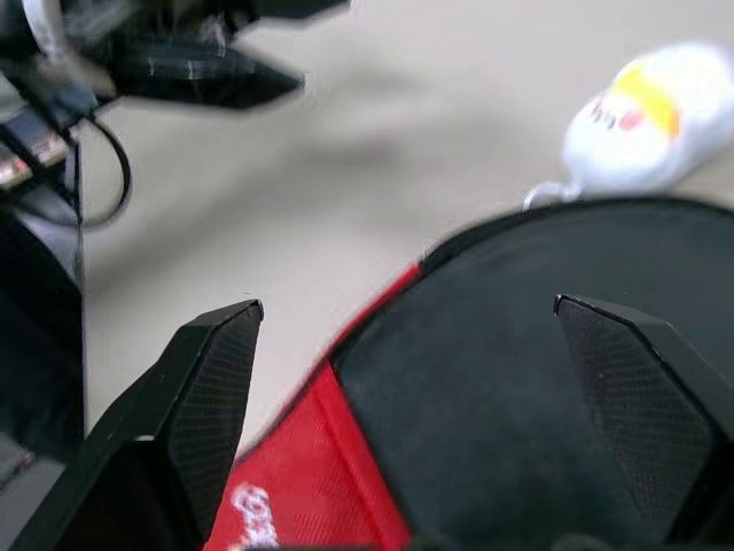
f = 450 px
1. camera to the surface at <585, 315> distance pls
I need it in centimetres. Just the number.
9.4
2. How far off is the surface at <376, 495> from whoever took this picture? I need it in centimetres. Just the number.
14.1
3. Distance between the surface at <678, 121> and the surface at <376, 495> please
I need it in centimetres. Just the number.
19.2
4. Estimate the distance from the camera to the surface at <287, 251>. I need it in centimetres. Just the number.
26.4
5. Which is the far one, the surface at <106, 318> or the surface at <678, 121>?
surface at <106, 318>
